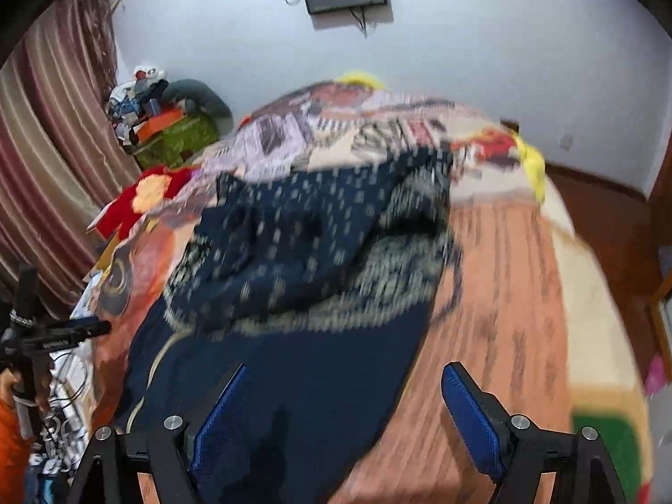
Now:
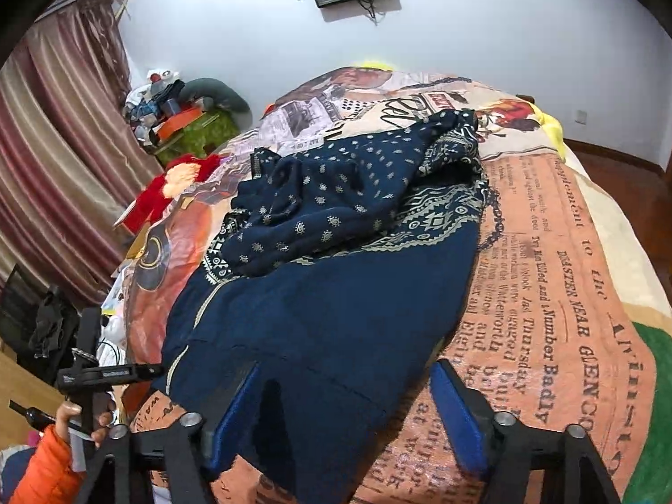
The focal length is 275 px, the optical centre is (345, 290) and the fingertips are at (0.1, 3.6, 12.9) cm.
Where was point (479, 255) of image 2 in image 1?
[428, 334]
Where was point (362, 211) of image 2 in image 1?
[312, 271]
